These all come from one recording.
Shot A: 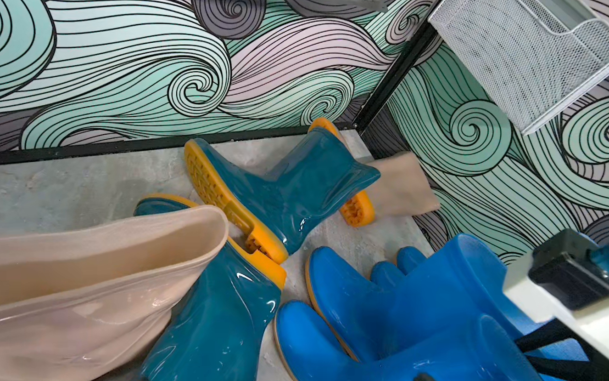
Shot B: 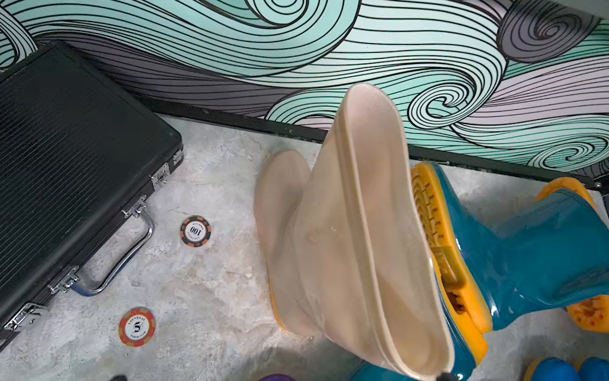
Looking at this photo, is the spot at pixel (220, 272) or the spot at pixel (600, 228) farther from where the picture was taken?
spot at pixel (600, 228)
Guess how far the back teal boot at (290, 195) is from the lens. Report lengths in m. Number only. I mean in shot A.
0.531
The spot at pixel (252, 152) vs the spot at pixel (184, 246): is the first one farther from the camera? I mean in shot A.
Yes
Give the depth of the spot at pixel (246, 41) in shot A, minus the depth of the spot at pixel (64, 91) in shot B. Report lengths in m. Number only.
0.171
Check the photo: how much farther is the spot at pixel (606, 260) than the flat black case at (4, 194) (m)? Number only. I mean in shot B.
0.181
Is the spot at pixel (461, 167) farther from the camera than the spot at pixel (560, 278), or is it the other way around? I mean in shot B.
spot at pixel (461, 167)
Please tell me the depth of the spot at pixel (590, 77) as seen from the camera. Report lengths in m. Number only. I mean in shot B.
0.487
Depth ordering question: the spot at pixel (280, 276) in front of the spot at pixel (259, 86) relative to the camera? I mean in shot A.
Yes
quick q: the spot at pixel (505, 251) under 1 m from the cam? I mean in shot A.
Yes
